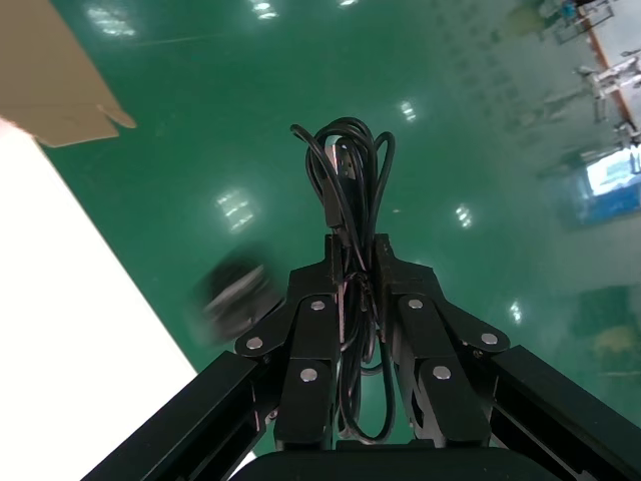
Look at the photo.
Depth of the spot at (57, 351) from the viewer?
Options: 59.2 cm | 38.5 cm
38.5 cm
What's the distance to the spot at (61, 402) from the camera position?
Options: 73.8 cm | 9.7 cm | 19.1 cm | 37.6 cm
37.6 cm
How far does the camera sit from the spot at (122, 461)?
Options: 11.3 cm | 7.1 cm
7.1 cm
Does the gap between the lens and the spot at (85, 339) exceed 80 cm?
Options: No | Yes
No
